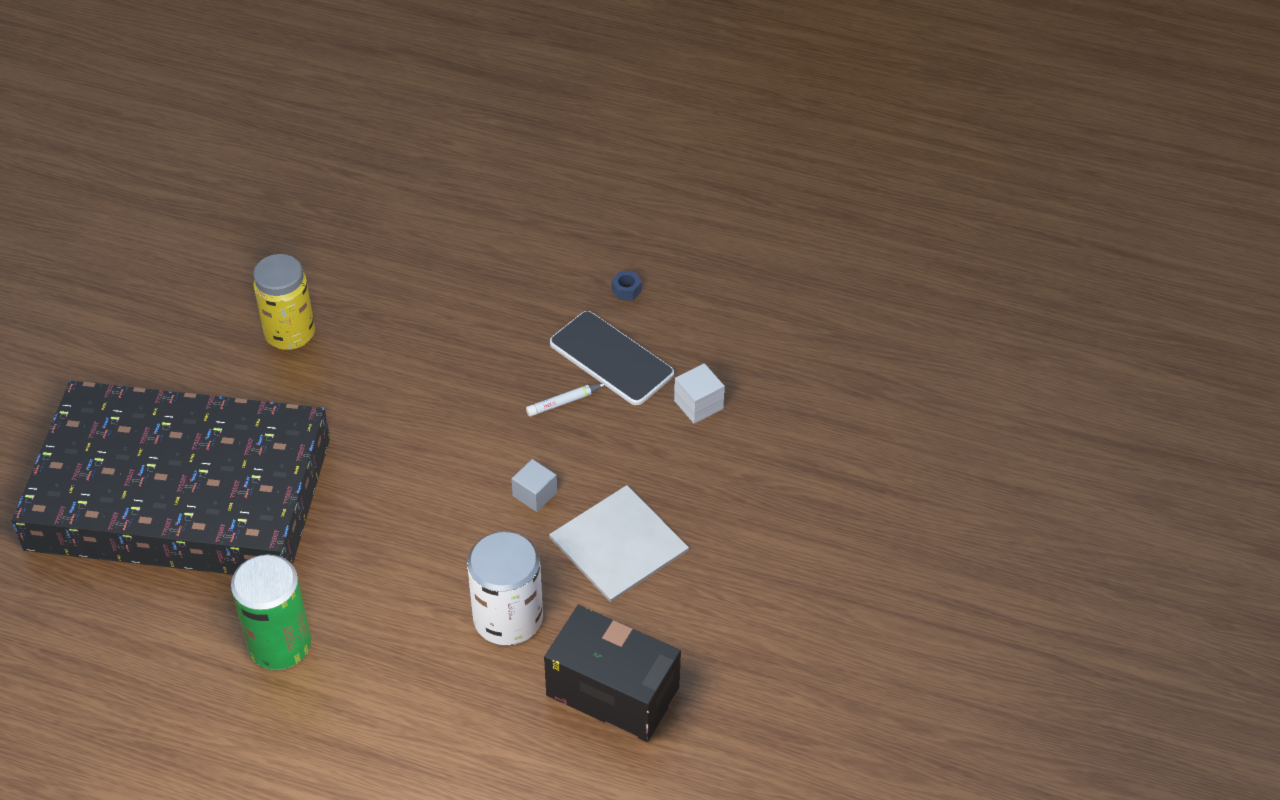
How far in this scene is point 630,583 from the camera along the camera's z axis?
83.17 inches

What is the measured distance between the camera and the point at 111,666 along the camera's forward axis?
2.049 m

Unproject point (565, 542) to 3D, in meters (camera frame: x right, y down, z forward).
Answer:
(-0.081, 0.155, 2.146)

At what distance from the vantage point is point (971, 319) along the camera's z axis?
2.366 m

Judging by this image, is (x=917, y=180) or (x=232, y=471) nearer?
(x=232, y=471)

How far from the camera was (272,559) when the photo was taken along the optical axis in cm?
198.9

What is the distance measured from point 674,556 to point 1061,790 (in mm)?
473

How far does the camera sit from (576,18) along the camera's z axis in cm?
271.5

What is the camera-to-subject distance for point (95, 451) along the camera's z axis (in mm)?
2158

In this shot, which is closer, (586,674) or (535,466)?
(586,674)

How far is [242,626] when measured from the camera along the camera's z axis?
6.584ft

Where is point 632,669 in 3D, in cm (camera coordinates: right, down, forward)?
(-0.7, 26.8, 196.2)

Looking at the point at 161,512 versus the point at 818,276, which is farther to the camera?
the point at 818,276

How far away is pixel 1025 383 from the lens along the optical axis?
2.303 metres

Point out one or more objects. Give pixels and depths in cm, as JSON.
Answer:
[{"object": "block", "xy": [534, 485], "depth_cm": 215.9}, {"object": "phone", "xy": [612, 358], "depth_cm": 231.2}]

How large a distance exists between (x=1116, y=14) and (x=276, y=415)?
131.3cm

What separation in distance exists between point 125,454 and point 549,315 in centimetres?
52.5

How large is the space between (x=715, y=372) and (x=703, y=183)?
31.6 centimetres
